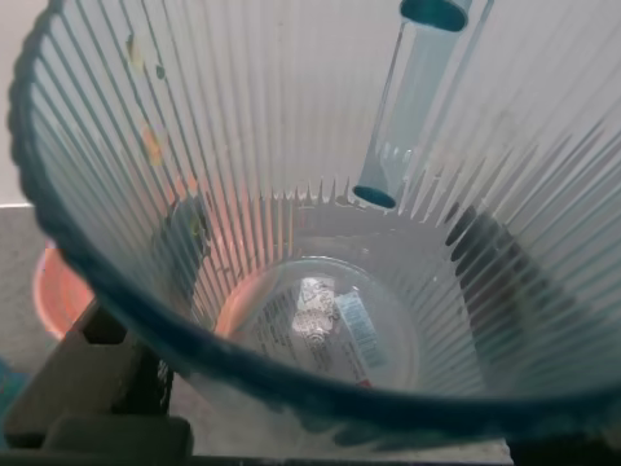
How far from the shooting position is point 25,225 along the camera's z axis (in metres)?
0.399

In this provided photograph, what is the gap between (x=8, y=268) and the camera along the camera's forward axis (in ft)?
1.184

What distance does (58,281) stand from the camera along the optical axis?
0.919ft

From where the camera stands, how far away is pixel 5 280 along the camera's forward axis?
35.1cm
